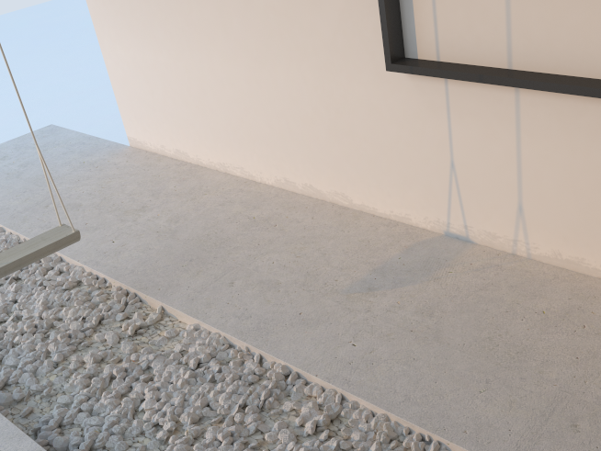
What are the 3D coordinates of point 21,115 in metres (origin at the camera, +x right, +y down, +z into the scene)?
(-3.02, -1.17, 9.26)

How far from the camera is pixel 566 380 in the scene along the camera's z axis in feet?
8.47

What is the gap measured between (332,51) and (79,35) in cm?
981

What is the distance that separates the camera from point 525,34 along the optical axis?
2914 mm

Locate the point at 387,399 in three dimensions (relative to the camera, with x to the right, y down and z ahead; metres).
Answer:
(0.29, 0.58, 2.66)

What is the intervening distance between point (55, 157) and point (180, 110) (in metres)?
1.16

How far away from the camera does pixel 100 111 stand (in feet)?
29.2

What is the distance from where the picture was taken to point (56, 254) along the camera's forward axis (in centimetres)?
419

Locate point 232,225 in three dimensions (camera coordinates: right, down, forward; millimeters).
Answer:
(-340, 3, 4111)

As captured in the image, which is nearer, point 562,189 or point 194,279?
point 562,189

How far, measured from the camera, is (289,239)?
386 centimetres

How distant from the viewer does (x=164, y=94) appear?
489 cm

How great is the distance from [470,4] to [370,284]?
3.73 ft

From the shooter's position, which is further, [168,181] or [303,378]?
[168,181]

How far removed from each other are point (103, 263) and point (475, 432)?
86.0 inches

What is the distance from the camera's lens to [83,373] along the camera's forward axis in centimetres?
323

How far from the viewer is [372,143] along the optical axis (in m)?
3.75

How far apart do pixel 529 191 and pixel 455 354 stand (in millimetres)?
779

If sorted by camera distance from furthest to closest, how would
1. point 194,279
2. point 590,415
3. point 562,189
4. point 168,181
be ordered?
point 168,181 → point 194,279 → point 562,189 → point 590,415

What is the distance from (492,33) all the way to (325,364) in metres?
1.34

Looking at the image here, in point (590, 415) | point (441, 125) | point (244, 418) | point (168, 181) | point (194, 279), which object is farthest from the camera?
point (168, 181)

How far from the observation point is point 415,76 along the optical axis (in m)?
3.40

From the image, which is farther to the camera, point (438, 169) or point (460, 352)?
point (438, 169)
